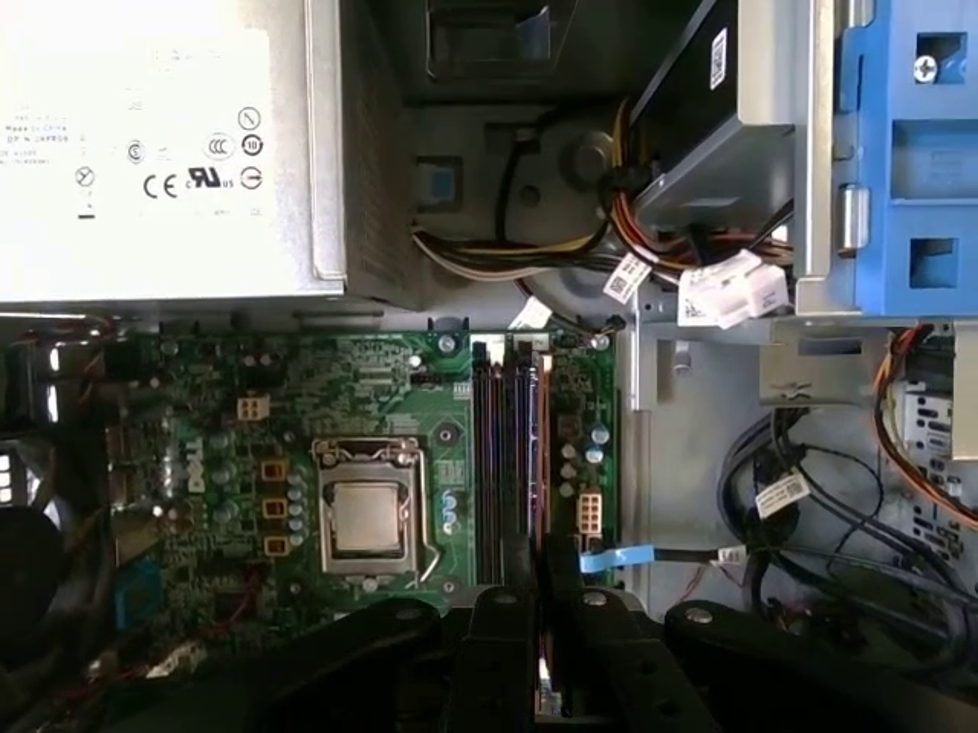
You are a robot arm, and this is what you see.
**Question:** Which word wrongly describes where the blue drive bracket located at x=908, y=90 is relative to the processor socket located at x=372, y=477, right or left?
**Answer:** left

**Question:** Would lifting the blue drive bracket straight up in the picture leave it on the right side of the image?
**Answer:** yes

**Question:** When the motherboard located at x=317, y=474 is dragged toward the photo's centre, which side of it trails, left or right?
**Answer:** left

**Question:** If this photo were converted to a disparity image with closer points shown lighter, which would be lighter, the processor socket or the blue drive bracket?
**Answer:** the blue drive bracket

